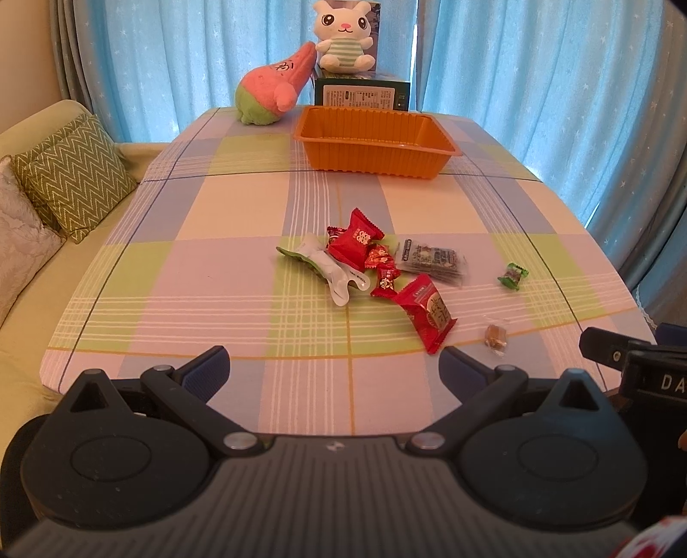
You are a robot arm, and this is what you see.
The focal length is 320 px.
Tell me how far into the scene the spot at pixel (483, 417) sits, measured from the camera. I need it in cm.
That's 6.6 centimeters.

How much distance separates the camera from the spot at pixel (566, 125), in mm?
Estimated at 780 millimeters.

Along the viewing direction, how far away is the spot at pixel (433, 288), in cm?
Roughly 29.1 centimeters.

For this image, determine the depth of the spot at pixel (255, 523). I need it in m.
That's 0.038 meters.

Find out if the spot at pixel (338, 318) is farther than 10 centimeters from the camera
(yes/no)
yes

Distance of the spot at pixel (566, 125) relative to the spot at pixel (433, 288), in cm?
Straight line: 97.7 centimeters.

